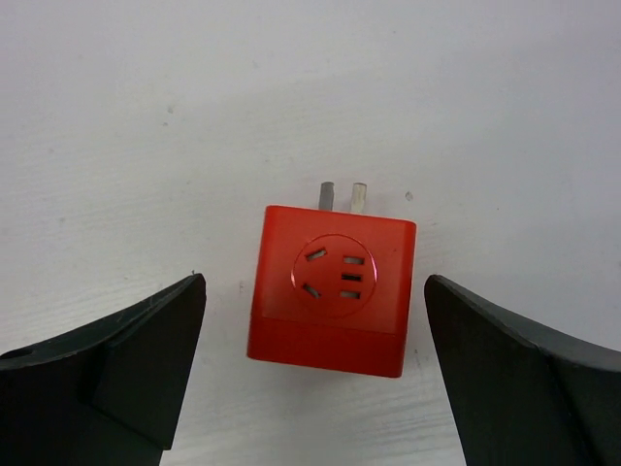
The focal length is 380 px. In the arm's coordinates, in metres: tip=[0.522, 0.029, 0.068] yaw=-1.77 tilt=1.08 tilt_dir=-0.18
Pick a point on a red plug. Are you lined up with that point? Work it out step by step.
Red plug: at (335, 296)
Where the gripper would land if lowered vertically: (314, 284)
Error right in the image: about 0.008 m
Error up in the image: about -0.004 m
Image right, in the arm's axes = (cos(yaw), sin(yaw)) = (cos(-1.77), sin(-1.77)) = (-0.198, -0.980)
Image up, in the arm's axes = (-sin(yaw), cos(yaw)) = (0.980, -0.198)
Move = error right * image right + error up * image up = 0.008 * (-0.198, -0.980) + (-0.004) * (0.980, -0.198) = (-0.006, -0.007) m
Goal = tip + move = (0.522, 0.029) + (-0.006, -0.007) = (0.516, 0.022) m
Distance to move = sqrt((-0.006)^2 + (-0.007)^2) = 0.009 m
Lined up (within 0.02 m)? 0.009 < 0.02, so yes
